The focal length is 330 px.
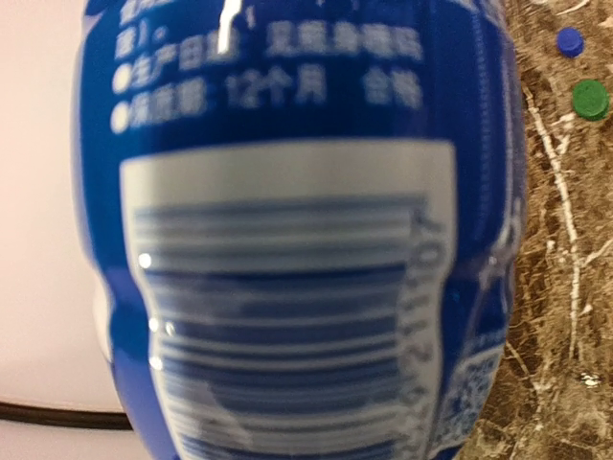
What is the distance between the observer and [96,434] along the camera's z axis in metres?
0.462

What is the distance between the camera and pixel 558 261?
0.237 m

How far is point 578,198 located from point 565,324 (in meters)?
0.115

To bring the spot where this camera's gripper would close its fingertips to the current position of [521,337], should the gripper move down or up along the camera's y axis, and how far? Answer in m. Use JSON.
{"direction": "down", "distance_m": 0.051}

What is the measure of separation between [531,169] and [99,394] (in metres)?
0.777

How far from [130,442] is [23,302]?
1.081ft

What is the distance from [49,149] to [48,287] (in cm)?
25.4

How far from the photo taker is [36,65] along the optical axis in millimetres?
445

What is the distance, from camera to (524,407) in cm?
23.9

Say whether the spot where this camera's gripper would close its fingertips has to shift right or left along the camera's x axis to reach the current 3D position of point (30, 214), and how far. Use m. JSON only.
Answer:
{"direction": "left", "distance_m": 0.492}

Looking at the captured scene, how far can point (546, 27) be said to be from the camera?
23.6cm

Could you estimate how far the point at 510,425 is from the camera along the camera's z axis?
0.247 m

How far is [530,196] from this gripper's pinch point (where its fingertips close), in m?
0.302

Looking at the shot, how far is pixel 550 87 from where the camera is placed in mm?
244

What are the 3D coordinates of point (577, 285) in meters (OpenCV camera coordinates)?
(0.249, 0.048, 0.217)

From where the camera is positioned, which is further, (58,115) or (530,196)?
(58,115)

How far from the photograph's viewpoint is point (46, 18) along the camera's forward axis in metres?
0.439

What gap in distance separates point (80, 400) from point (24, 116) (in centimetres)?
56.1

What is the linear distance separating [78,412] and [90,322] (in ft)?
0.649

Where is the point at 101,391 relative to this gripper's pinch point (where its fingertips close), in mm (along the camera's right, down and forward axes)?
(-393, 263, 423)

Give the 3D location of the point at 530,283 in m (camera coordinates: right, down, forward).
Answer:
(0.226, 0.051, 0.263)

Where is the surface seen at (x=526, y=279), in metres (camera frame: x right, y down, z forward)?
(0.224, 0.047, 0.267)

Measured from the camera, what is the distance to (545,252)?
0.251 meters

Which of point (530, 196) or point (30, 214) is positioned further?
point (30, 214)

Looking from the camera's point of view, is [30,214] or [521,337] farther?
[30,214]
